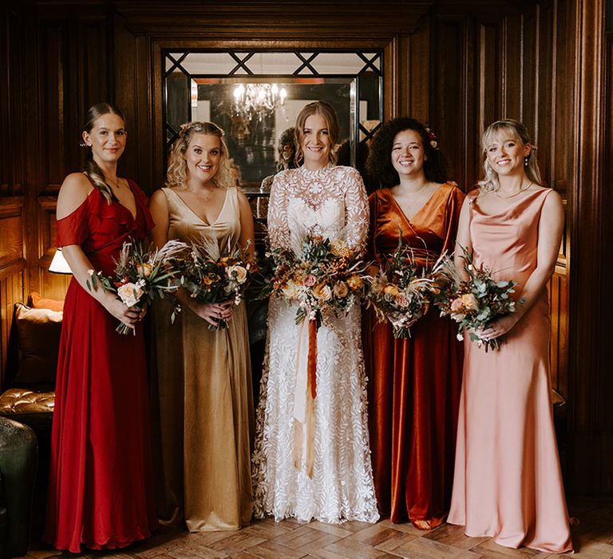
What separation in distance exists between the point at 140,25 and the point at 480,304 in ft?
8.68

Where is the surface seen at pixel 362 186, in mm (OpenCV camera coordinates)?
(268, -444, 3822)

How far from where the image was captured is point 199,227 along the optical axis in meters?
3.76

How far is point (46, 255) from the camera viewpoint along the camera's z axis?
4.71 metres

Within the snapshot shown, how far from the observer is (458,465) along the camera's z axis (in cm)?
379

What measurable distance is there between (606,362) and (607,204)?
822 mm

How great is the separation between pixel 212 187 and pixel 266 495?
1.52m

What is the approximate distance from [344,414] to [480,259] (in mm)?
979

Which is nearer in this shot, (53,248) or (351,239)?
(351,239)

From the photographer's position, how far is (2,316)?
434 cm

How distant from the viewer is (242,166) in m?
4.74

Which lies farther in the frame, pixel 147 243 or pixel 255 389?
pixel 255 389

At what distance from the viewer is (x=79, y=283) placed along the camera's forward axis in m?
3.47

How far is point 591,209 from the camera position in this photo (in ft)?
13.5

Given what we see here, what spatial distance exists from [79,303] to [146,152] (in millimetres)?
1499

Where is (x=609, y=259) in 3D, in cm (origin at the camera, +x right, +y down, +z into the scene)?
(157, -10, 415)

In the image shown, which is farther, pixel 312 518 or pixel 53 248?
pixel 53 248

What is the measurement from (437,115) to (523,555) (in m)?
2.60

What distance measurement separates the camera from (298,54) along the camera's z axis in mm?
4742

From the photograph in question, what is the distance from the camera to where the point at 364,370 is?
12.8 ft

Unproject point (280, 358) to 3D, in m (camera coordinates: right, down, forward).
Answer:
(-0.13, 0.38, 3.87)
